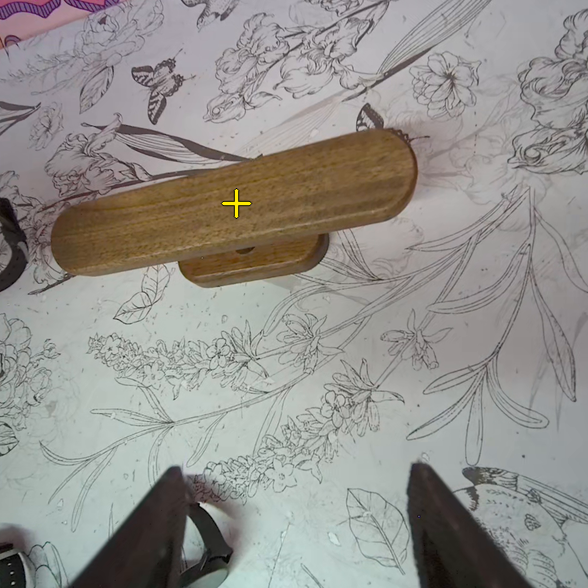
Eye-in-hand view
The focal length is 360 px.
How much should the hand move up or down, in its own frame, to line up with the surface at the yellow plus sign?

1.0 inches up

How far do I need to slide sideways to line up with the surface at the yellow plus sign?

1.5 inches to the left

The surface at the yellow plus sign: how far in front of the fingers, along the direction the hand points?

6.4 inches

